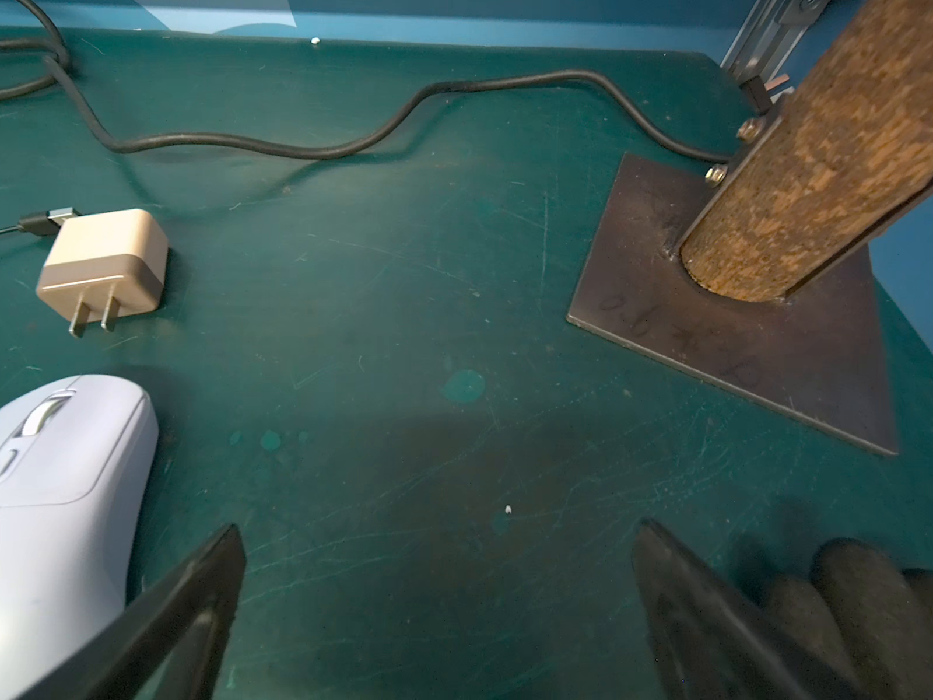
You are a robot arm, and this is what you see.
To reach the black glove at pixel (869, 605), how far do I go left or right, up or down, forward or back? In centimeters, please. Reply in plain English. Along the gripper's own axes, the black glove at pixel (869, 605) is offset from the fingertips by 14.5 centimetres right, 4.6 centimetres down and 1.7 centimetres forward.
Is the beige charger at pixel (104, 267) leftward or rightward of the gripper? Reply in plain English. From the hand's current position, the beige charger at pixel (104, 267) is to the left.
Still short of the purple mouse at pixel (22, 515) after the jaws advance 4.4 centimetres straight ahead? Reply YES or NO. NO
